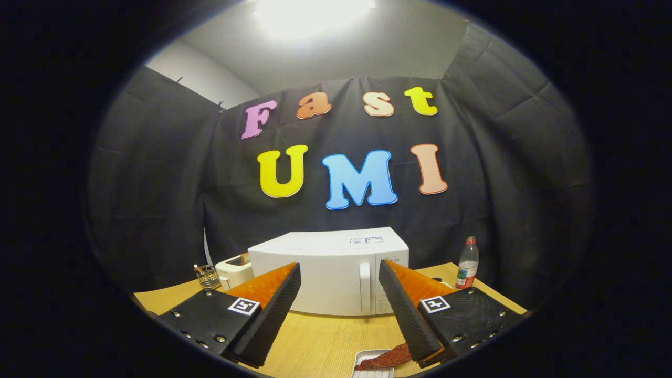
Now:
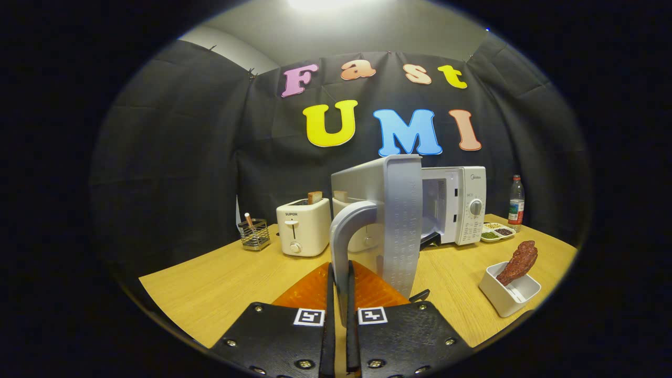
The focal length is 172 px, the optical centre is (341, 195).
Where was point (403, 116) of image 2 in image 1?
[355, 162]
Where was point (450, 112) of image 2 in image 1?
[412, 149]
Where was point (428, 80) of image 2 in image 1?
[390, 110]
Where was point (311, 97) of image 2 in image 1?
[266, 141]
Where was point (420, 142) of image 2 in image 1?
[372, 191]
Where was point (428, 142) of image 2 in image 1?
[381, 190]
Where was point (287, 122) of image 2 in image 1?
[245, 167]
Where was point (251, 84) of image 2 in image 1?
[218, 121]
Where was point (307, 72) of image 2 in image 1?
[266, 110]
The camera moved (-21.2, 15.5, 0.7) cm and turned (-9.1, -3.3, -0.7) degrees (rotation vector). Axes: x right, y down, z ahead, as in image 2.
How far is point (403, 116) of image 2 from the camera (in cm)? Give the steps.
Same point in image 1: (355, 162)
Lens distortion: too large to triangulate
Depth ~ 78.4 cm
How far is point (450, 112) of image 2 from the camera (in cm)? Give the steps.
Same point in image 1: (412, 149)
Lens distortion: too large to triangulate
Depth ~ 73.0 cm
